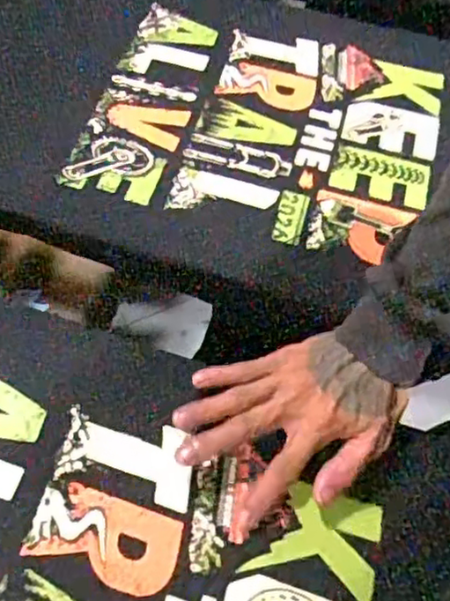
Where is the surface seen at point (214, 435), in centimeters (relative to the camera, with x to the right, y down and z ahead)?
(-0.9, 9.7, 47.0)

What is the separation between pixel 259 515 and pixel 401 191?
0.341 meters

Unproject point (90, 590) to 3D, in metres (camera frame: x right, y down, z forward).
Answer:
(-0.093, 0.198, 0.441)

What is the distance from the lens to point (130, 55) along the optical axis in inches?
27.27

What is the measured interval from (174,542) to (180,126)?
1.310 ft

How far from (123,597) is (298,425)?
0.556 ft

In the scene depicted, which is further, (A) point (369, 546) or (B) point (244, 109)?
(B) point (244, 109)

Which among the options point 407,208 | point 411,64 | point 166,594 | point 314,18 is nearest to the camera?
point 166,594

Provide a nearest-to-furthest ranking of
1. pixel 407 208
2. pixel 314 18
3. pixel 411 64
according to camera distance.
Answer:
1. pixel 407 208
2. pixel 411 64
3. pixel 314 18

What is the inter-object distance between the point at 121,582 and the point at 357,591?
163mm

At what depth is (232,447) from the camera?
470mm

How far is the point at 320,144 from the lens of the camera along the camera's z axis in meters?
0.663

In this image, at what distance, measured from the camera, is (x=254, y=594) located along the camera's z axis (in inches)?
17.90

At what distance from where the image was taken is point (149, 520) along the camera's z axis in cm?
46.8

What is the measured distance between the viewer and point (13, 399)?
0.493 m

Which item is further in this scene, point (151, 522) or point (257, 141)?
point (257, 141)

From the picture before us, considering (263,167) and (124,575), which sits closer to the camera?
(124,575)

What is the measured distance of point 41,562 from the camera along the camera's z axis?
1.459ft

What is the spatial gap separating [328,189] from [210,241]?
130 millimetres

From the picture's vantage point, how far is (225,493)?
0.482 m

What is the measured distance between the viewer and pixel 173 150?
0.636 metres

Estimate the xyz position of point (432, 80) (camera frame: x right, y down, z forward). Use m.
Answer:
(0.224, -0.241, 0.712)

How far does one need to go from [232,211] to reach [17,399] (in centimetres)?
26.5
